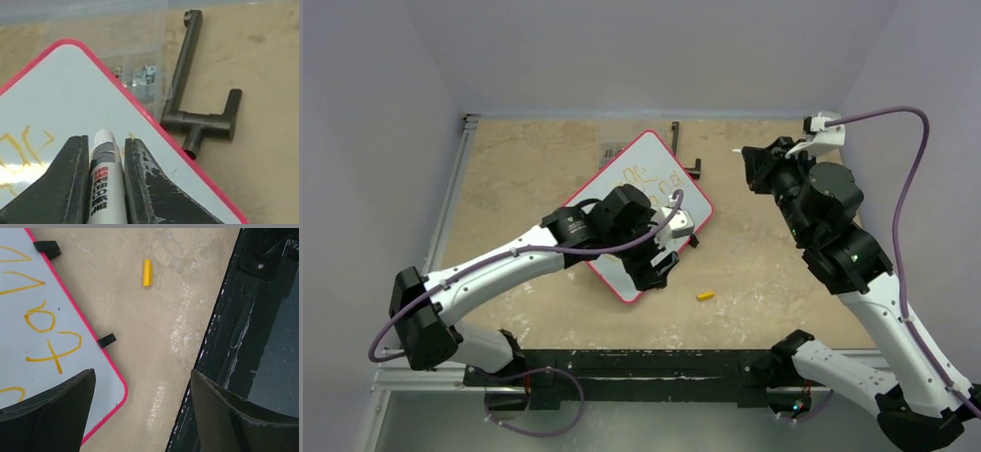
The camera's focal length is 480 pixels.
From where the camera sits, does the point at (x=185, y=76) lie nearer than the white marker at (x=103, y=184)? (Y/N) N
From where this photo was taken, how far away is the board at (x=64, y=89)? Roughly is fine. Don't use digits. Forty-eight centimetres
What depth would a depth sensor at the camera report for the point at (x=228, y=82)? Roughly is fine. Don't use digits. Sixty-four centimetres
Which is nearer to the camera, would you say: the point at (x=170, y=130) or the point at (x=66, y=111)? The point at (x=66, y=111)
